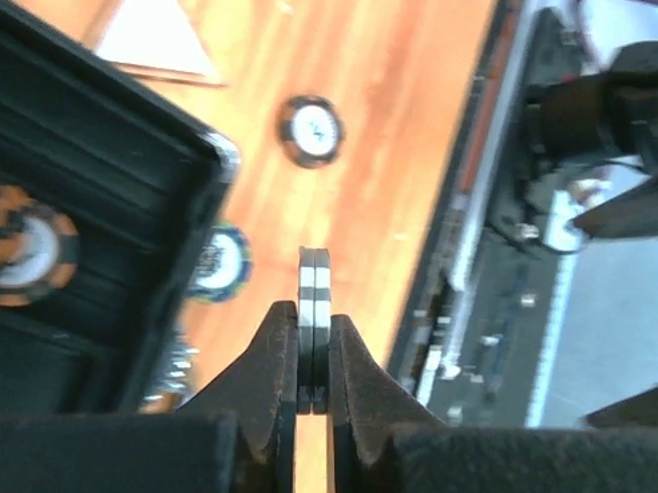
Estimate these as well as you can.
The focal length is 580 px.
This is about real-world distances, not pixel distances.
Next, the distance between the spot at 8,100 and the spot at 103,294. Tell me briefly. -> Estimated: 8.4 centimeters.
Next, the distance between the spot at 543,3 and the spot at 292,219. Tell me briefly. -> Estimated: 31.8 centimeters.
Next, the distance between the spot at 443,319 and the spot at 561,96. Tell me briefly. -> Estimated: 18.2 centimeters.
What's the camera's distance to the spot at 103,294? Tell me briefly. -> Around 23.7 centimeters.
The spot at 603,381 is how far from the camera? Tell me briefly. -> Looks like 50.6 centimeters.
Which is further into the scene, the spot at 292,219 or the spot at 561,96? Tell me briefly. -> The spot at 561,96, by depth.
